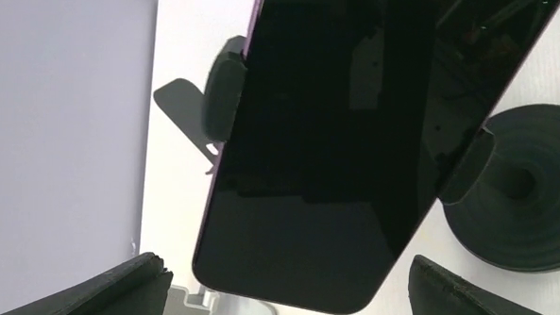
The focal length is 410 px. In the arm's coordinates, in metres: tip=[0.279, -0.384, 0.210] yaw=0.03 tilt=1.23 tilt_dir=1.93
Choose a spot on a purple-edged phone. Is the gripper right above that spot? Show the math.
Purple-edged phone: at (382, 62)
Where the gripper would land: (285, 261)
Gap right in the picture ≈ 0.056 m
Gap up in the picture ≈ 0.046 m
Picture right, in the arm's axes = (cos(yaw), sin(yaw)) = (cos(0.03), sin(0.03)) = (1.000, 0.030)
Picture up, in the arm's axes = (-sin(yaw), cos(yaw)) = (-0.030, 1.000)
Move = gap right · picture right + gap up · picture up = 0.056 · (1.000, 0.030) + 0.046 · (-0.030, 1.000) = (0.055, 0.048) m
Goal = tip + move = (0.279, -0.384) + (0.055, 0.048) = (0.334, -0.336) m
Distance to move = √(0.055² + 0.048²) = 0.073 m
Lined up (within 0.02 m)? 0.073 ≥ 0.02, so no
